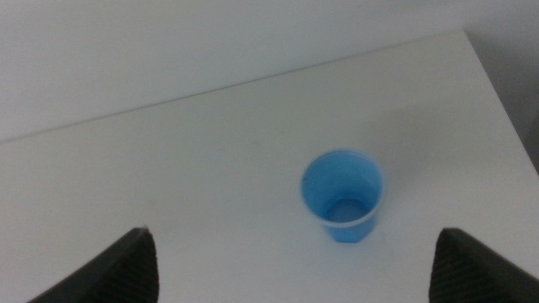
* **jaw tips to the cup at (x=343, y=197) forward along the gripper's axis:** 294 millimetres
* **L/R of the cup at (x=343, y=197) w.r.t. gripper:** Right
